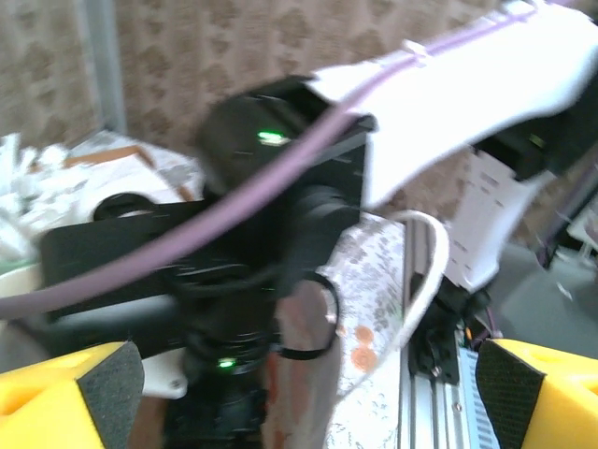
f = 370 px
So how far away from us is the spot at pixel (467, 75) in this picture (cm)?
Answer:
About 19.4 centimetres.
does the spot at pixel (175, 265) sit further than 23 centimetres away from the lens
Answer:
No.
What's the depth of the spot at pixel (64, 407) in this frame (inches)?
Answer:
About 2.6 inches.
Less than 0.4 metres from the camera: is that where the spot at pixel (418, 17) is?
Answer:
No.
